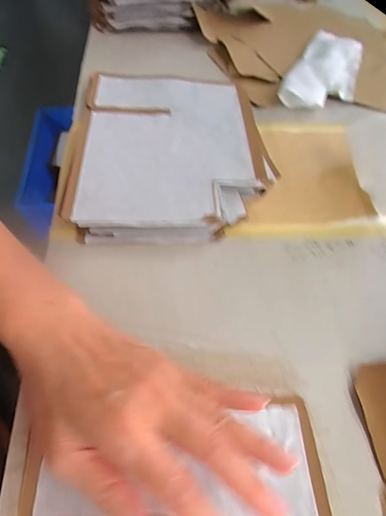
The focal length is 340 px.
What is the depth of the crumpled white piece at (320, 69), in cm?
49.4
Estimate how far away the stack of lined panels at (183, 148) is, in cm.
37.9
